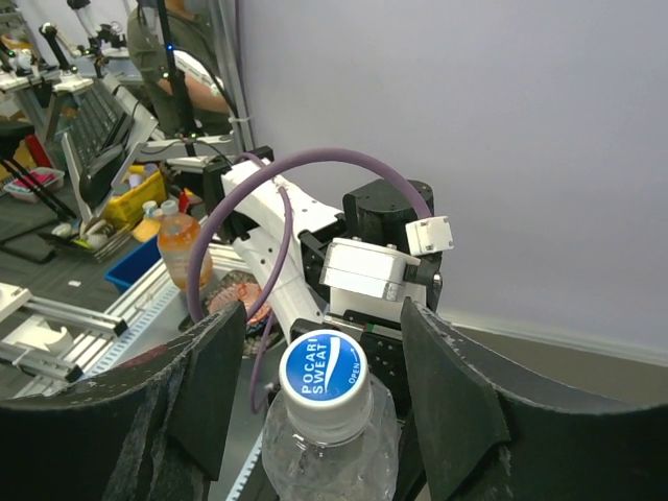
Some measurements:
[INFO] the spot at pixel (380, 165) distance from viewpoint: 21.1 centimeters
[INFO] the spot at pixel (456, 359)-to-spot at pixel (108, 239) depth gap: 231.7 centimeters
[INFO] depth order the spot at pixel (249, 293) vs the spot at pixel (453, 56) - farther: the spot at pixel (249, 293)
[INFO] true distance the spot at pixel (380, 165) to the spot at pixel (319, 420): 13.3 centimeters
[INFO] sensor-to-spot at pixel (564, 329) distance: 79.2 centimeters
[INFO] the spot at pixel (319, 420) depth (from camera): 12.5 centimeters
